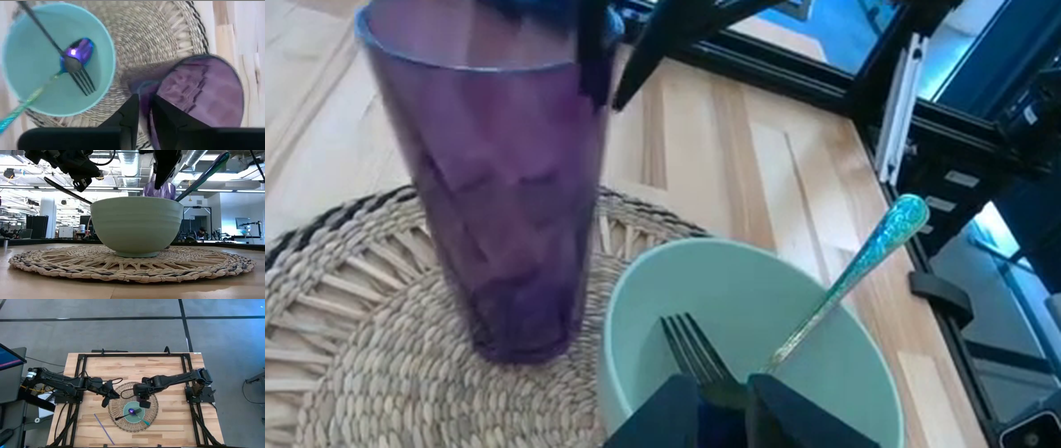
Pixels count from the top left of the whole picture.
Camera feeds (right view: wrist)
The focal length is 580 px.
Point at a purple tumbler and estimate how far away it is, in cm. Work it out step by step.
Pixel: (505, 173)
Edge pixels: (418, 193), (606, 125)
Apparent size = √((606 - 418)² + (193 - 125)²) = 200 px
Physical size ≈ 7.7 cm
Distance = focal length · physical size / apparent size = 580 · 7.7 / 200 = 22.3 cm
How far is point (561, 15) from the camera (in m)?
0.227
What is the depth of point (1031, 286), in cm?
232.1
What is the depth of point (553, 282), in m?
0.267
